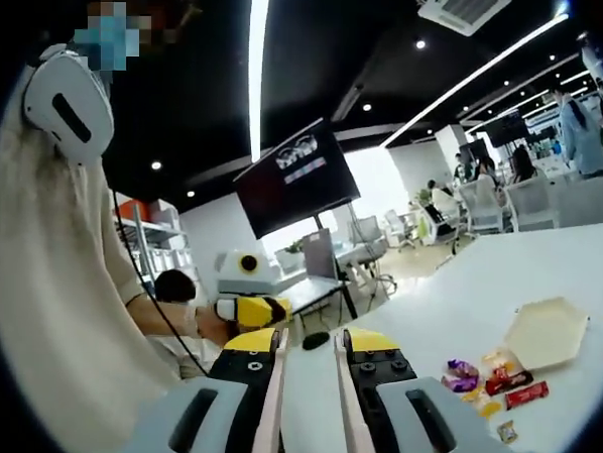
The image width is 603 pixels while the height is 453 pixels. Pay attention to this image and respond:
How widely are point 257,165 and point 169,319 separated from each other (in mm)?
824

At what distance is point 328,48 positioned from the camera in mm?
1919

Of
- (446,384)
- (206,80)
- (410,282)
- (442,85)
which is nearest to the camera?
(446,384)

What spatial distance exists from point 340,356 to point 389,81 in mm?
3828

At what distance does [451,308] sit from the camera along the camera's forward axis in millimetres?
480

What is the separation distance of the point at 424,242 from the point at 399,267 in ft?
3.214

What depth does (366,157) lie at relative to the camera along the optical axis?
5190 mm

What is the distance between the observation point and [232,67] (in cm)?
181.7

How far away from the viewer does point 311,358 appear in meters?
0.553

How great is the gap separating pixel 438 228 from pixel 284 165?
2.043 meters

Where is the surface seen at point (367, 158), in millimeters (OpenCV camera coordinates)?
(1702, -1770, 5185)

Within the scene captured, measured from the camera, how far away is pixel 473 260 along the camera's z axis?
67.0cm

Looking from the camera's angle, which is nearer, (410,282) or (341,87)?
(410,282)

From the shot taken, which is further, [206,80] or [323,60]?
[323,60]

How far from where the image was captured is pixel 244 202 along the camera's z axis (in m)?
1.089

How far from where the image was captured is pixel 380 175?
201.76 inches

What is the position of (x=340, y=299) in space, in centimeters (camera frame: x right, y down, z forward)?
(48.1, 91.0, 253.8)

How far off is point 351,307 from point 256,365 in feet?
3.449

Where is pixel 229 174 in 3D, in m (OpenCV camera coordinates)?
(-1.492, -1.081, 4.146)

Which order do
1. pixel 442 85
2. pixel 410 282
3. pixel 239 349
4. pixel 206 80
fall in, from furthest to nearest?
pixel 442 85 > pixel 410 282 > pixel 206 80 > pixel 239 349

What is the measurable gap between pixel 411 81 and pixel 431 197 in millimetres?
2176

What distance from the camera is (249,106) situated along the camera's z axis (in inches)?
78.56

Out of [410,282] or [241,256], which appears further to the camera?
[410,282]
